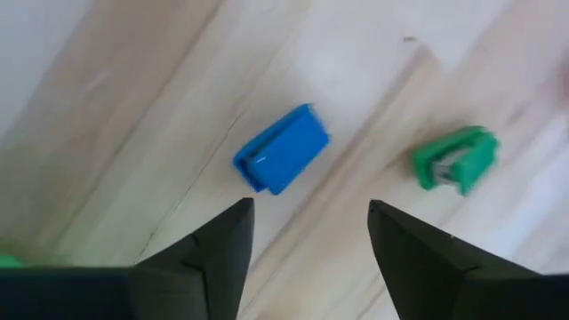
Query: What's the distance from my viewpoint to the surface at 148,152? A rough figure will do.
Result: 0.11 m
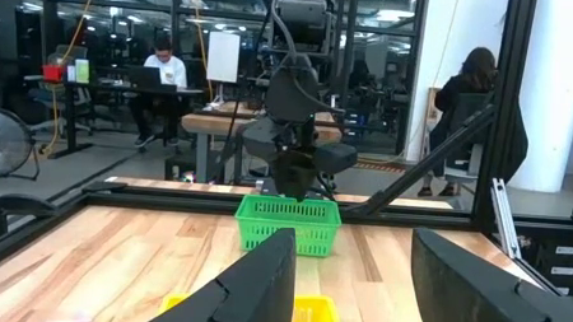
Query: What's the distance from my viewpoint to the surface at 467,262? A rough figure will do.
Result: 0.08 m
